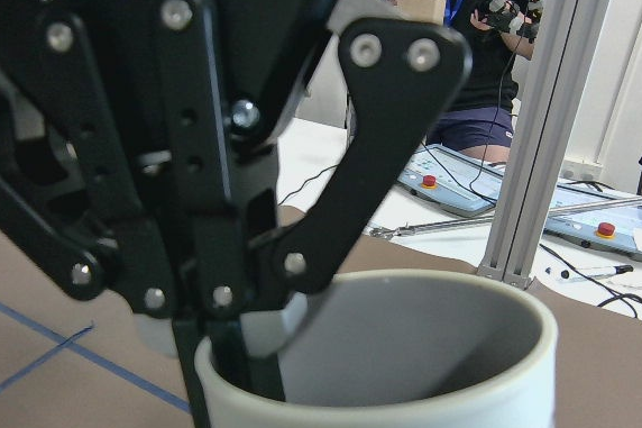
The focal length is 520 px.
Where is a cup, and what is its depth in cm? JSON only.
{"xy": [419, 373], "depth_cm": 15.1}
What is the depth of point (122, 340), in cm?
58.3
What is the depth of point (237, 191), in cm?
10.4
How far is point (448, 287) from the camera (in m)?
0.14
